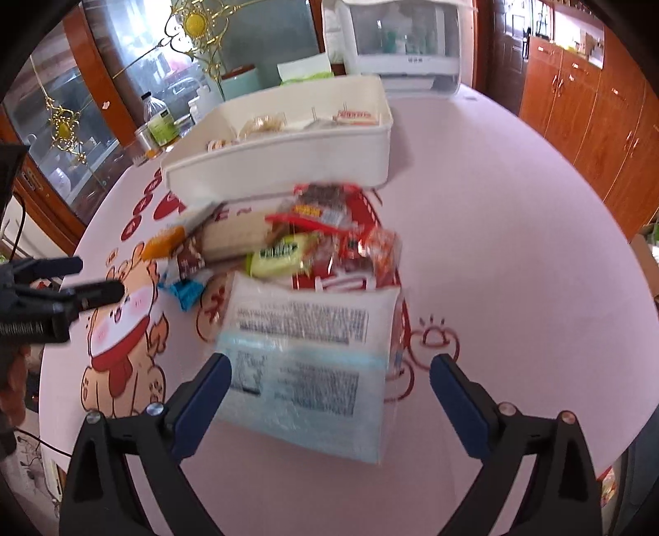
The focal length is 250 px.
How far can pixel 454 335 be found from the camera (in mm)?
177

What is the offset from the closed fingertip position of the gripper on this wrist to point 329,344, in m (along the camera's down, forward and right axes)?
(0.002, 0.030, -0.002)

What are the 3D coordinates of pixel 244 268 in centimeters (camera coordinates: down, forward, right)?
(-1.6, 24.4, -8.6)

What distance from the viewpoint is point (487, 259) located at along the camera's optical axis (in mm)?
205

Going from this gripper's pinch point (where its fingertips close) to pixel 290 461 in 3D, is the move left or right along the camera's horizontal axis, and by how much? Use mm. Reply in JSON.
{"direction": "left", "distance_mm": 30}

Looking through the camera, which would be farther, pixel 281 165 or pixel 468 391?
pixel 281 165

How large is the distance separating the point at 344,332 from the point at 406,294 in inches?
2.80

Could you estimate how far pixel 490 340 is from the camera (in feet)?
0.554

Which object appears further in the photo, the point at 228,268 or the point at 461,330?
the point at 228,268

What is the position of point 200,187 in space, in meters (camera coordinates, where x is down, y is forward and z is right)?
(-0.124, 0.277, -0.167)

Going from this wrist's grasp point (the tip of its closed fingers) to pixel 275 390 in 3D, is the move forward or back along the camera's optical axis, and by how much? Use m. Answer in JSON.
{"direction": "forward", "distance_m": 0.024}

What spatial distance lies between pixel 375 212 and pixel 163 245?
225mm

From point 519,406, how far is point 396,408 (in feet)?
0.336

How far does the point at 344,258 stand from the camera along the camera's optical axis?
7.89 inches

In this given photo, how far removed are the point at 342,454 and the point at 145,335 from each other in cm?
23.9

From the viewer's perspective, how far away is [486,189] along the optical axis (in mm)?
251

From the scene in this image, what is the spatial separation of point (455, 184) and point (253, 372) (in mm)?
290

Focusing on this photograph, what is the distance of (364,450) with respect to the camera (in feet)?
0.430

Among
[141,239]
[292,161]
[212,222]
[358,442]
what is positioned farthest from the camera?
[141,239]

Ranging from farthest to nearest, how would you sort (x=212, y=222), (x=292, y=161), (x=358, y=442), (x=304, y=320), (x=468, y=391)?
(x=212, y=222), (x=292, y=161), (x=304, y=320), (x=358, y=442), (x=468, y=391)

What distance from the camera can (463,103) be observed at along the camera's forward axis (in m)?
0.400

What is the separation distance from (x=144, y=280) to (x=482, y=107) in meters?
0.717

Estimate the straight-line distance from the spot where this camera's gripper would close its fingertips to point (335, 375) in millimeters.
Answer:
29

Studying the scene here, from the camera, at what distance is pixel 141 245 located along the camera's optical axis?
1.013 ft

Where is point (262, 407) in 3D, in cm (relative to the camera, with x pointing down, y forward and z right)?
(8.3, 15.1, -4.6)

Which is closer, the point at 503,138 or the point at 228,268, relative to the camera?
the point at 228,268

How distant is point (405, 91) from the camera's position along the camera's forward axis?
0.403m
